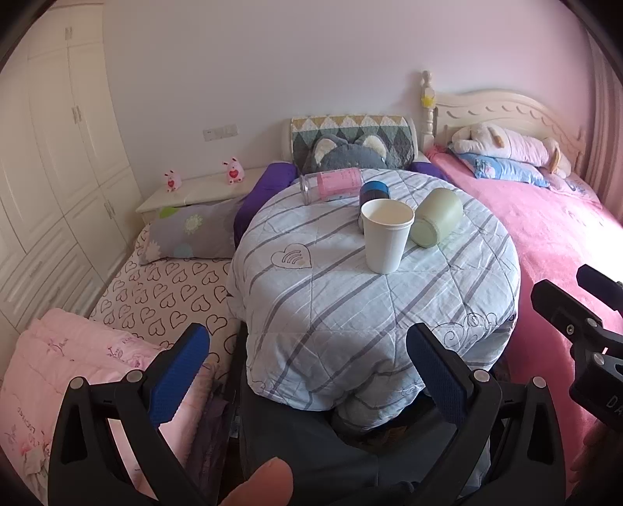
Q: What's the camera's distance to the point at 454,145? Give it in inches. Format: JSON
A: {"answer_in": 41.4}
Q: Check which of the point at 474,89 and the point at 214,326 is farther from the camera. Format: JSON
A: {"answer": "point at 474,89"}
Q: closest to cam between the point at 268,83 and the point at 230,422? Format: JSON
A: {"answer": "point at 230,422"}
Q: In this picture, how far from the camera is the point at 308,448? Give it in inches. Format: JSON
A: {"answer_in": 11.3}
